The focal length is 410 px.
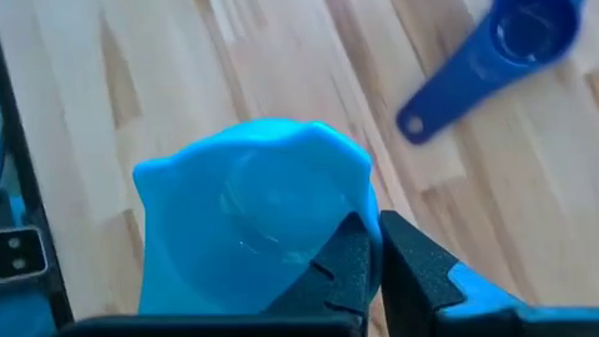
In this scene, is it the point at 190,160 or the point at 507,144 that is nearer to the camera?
the point at 190,160

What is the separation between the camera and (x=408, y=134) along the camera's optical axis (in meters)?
0.274

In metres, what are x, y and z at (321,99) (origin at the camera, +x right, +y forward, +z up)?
(0.017, 0.302, 0.052)

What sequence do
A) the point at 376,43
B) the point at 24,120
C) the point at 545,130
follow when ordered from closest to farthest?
the point at 545,130, the point at 376,43, the point at 24,120

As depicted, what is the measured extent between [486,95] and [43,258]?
38.7 centimetres

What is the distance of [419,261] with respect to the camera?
0.242ft

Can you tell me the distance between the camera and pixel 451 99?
0.251 meters

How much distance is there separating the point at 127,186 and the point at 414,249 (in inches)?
13.09

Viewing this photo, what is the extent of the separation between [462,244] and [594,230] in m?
0.080

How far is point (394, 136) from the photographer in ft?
0.921

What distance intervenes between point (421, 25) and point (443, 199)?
0.402 ft

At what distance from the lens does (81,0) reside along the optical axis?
393 mm

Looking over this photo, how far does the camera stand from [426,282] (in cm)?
6.6

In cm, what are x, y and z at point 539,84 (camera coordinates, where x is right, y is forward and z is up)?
(15.6, 24.7, 5.5)

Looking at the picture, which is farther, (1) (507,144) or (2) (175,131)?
(2) (175,131)

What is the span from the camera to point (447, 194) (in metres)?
0.267

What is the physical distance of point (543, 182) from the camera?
24.5 centimetres

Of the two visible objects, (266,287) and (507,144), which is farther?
(507,144)

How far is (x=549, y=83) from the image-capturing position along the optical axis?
9.64 inches

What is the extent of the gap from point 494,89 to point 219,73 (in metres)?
0.211

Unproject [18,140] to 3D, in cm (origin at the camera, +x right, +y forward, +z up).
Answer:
(-27.1, 41.4, 2.7)

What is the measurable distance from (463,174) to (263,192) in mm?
186

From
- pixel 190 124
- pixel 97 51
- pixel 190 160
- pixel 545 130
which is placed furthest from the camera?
pixel 97 51
